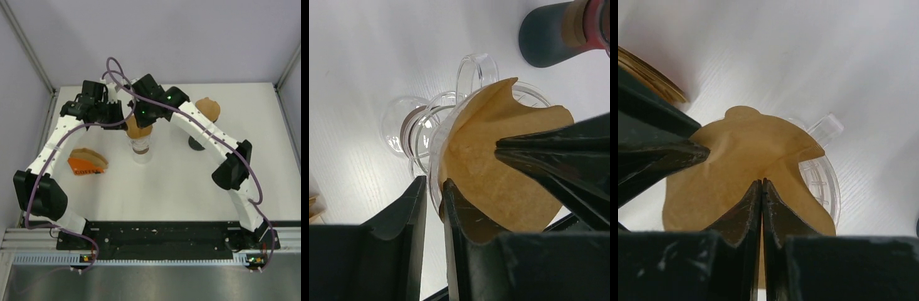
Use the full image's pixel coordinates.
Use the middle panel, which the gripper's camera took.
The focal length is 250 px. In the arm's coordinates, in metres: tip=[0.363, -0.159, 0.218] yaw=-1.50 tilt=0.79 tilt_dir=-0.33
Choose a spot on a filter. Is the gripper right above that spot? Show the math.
Filter: pixel (498, 169)
Where the gripper would land: (381, 144)
Gap right in the image ≈ 0.045 m
Gap up in the image ≈ 0.004 m
Image right, in the arm's axes = (cos(yaw), sin(yaw)) = (cos(-1.50), sin(-1.50)) = (0.071, -0.997)
Image up, in the arm's axes = (-sin(yaw), cos(yaw)) = (0.997, 0.071)
Move = gap right * image right + gap up * image up = 0.045 * (0.071, -0.997) + 0.004 * (0.997, 0.071) = (0.007, -0.045) m
Target = tip + move = (0.363, -0.159) + (0.007, -0.045) = (0.370, -0.204) m
Length of the move = sqrt(0.007^2 + (-0.045)^2) = 0.046 m
Lined up (within 0.02 m)? 0.046 >= 0.02, so no
